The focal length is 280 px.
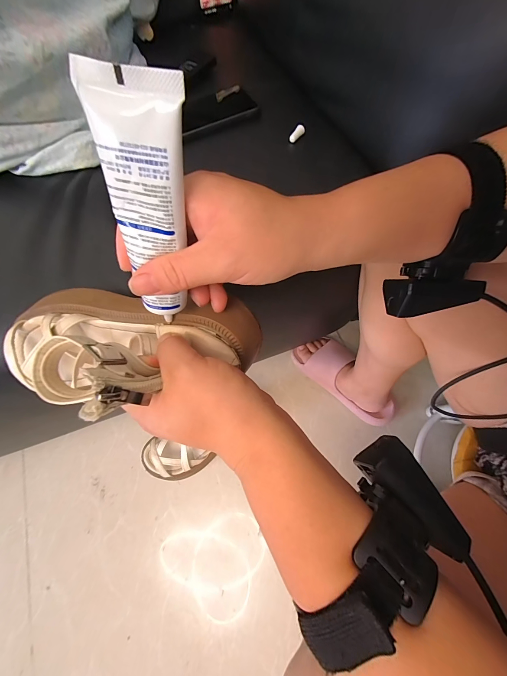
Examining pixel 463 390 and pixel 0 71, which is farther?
pixel 463 390

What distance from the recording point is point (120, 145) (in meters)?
0.122

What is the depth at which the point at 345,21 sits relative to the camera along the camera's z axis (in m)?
0.308

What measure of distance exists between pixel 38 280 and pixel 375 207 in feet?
1.227

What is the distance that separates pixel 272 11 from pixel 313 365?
0.597 m

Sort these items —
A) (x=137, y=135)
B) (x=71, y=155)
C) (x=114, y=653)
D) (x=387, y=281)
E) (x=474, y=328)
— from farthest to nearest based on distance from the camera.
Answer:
1. (x=114, y=653)
2. (x=71, y=155)
3. (x=474, y=328)
4. (x=387, y=281)
5. (x=137, y=135)

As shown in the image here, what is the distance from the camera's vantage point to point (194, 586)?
0.529 metres

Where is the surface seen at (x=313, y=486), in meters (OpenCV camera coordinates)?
(0.031, 0.076, 0.142)

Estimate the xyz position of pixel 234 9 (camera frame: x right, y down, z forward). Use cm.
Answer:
(-3.7, -62.9, 52.9)

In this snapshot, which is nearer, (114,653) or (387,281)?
(387,281)

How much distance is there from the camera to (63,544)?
0.563 m

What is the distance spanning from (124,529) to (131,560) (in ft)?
0.191

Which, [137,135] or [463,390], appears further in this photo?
[463,390]

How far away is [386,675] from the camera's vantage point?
4.53 inches

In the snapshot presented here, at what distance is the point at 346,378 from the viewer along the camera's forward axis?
551 millimetres

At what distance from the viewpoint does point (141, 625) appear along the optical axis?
1.680 ft

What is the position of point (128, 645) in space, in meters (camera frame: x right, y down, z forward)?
(-0.227, 0.557, 0.501)

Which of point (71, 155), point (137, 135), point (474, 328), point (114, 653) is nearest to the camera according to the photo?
point (137, 135)

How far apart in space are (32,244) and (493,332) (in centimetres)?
52.6

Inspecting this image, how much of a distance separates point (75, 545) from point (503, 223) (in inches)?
32.07

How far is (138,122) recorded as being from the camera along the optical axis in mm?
117

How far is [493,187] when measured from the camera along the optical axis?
0.540 feet

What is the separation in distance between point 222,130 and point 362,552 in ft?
1.484
